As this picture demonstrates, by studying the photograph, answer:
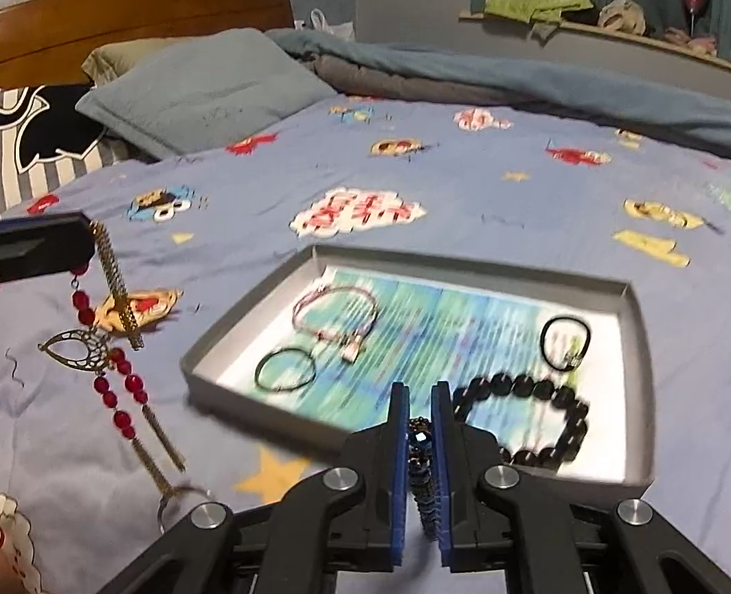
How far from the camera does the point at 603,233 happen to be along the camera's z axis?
44.0 cm

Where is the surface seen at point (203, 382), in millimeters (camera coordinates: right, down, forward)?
(-106, 55, 258)

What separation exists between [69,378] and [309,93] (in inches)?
42.83

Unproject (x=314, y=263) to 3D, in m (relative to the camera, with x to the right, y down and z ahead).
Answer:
(-0.050, -0.032, 0.408)

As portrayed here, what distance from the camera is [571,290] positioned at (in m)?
0.315

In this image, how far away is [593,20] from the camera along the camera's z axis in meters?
1.666

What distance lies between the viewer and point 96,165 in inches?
31.83

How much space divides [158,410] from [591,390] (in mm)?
306

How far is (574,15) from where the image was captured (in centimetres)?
165.7

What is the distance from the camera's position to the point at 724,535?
5.42 inches

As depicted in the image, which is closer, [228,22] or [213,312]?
[213,312]

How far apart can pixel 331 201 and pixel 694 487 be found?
0.515 m

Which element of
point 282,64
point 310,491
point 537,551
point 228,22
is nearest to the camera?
point 537,551

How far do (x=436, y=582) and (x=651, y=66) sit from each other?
2376 mm

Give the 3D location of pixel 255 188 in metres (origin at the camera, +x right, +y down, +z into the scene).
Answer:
(-0.172, -0.165, 0.621)

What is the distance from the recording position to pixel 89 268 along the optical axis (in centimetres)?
46.1

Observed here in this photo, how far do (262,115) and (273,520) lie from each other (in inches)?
40.75

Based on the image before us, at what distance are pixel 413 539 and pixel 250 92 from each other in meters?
1.095

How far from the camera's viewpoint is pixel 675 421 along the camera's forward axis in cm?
21.5

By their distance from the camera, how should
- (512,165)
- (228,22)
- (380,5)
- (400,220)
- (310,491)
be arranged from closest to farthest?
(310,491)
(400,220)
(512,165)
(228,22)
(380,5)

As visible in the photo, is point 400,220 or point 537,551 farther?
point 400,220

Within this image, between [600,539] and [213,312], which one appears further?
[213,312]

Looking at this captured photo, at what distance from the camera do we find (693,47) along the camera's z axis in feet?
4.741
